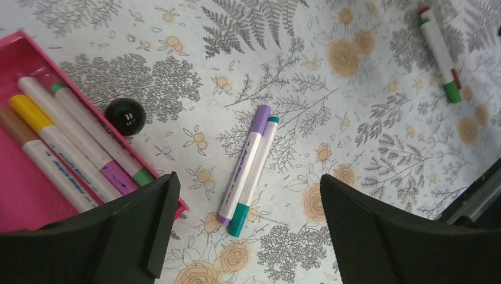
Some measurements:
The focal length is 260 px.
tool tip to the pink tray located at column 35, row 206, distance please 169 mm
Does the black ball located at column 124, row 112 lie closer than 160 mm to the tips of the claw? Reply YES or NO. YES
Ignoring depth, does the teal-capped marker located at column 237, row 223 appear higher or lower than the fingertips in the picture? lower
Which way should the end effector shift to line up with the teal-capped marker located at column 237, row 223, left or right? left
